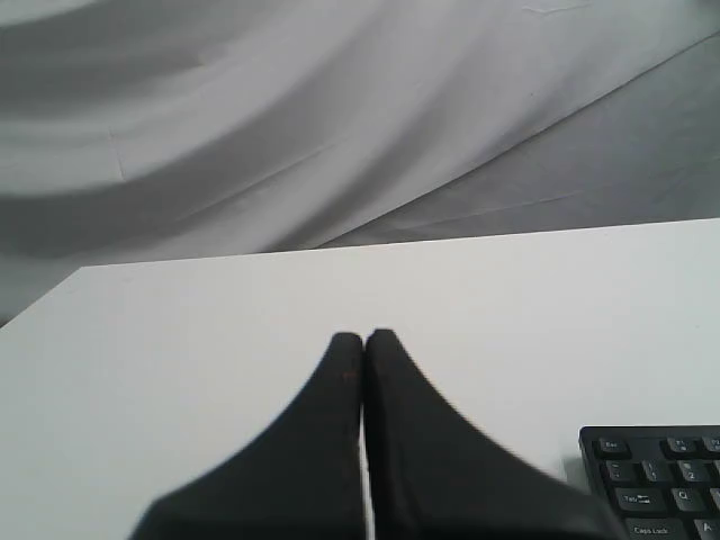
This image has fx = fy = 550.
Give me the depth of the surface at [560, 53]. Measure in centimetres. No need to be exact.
About 102 centimetres
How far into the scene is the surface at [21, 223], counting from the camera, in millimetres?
About 1167 millimetres
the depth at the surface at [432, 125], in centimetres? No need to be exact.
About 110 centimetres
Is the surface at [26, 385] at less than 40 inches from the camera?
Yes
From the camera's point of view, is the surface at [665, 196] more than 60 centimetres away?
Yes
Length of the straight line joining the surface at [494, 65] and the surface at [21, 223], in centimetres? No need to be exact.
About 101 centimetres
